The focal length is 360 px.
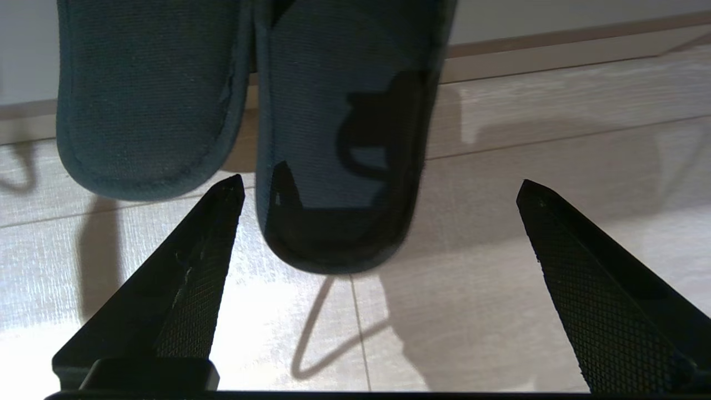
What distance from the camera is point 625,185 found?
27.6cm

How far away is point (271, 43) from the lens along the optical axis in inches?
5.79

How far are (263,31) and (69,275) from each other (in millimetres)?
222

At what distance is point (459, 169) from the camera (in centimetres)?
26.4

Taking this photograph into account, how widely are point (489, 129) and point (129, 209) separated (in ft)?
0.864

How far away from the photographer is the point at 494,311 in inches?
10.57

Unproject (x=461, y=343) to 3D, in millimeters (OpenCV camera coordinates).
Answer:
(78, 107, 267)

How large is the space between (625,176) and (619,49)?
0.314 ft

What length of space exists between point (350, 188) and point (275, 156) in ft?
0.116

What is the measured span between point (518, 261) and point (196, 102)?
24.1 centimetres

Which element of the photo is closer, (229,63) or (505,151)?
(229,63)

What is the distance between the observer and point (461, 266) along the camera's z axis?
26.6 centimetres

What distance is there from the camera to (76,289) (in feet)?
0.800

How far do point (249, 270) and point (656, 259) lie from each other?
1.031 ft

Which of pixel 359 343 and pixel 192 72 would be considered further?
pixel 359 343

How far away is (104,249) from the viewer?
0.804 ft

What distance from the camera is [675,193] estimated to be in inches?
10.99

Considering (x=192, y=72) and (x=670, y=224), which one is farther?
(x=670, y=224)

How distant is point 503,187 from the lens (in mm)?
268

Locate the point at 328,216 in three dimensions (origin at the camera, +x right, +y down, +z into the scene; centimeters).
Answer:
(-1.2, 0.7, 15.3)

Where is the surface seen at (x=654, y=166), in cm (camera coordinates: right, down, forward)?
(23.4, -2.7, 27.7)
